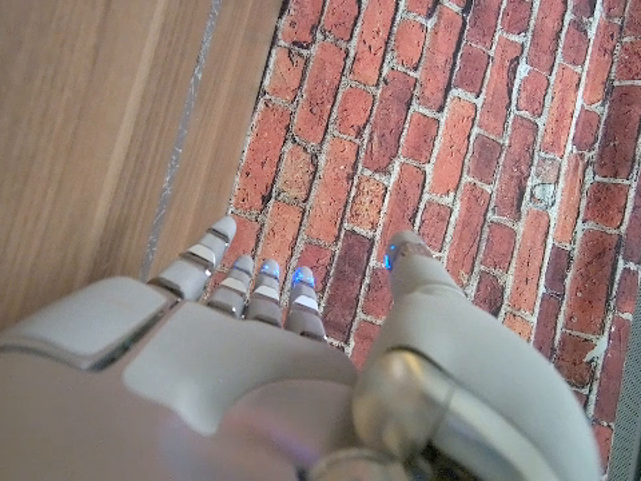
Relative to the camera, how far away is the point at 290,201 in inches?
20.76

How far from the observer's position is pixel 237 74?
14.83 inches

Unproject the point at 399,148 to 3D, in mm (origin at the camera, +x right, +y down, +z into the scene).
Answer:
(144, -156, 573)

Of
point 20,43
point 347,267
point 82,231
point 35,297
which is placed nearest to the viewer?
point 20,43

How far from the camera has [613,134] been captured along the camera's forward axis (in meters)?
0.66

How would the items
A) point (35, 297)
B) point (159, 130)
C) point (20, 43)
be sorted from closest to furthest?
1. point (20, 43)
2. point (35, 297)
3. point (159, 130)

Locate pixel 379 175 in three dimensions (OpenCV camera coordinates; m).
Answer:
(0.106, -0.109, 0.561)

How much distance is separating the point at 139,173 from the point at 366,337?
44.4 cm

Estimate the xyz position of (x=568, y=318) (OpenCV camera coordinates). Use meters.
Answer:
(0.474, 0.141, 0.619)

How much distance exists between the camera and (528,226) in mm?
614

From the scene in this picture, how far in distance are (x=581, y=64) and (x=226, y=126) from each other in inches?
28.92

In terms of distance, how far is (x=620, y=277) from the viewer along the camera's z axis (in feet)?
2.03

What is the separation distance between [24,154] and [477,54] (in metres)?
0.72

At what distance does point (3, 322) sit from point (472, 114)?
697mm

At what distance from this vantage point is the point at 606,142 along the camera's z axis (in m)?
0.66

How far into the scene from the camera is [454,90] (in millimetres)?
604

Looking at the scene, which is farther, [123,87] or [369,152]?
[369,152]

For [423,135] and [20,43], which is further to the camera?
[423,135]

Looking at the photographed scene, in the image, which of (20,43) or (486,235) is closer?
(20,43)

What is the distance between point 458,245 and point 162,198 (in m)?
0.52

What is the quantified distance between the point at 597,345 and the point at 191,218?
74.8 cm

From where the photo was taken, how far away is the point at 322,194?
53.9cm

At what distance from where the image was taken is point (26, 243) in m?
0.12
